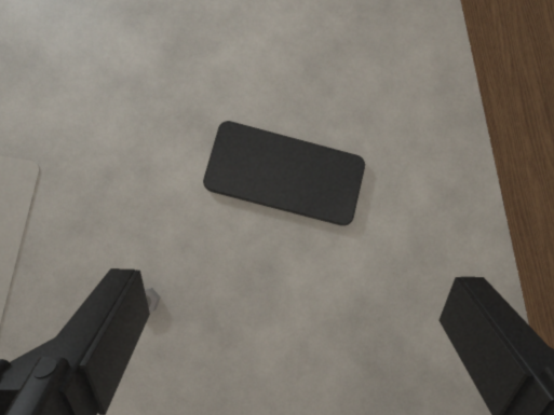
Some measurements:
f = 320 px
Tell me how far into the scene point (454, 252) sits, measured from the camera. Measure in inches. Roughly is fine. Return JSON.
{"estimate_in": 12}

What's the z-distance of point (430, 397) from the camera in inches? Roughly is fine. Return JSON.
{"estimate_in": 12}

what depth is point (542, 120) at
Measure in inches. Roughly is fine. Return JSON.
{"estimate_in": 40}

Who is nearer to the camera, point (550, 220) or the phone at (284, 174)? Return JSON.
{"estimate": "phone at (284, 174)"}

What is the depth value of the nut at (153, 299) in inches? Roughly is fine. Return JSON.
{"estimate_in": 11}

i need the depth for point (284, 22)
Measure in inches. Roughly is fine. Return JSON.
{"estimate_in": 13}

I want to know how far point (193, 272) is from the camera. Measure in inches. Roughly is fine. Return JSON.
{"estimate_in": 11}

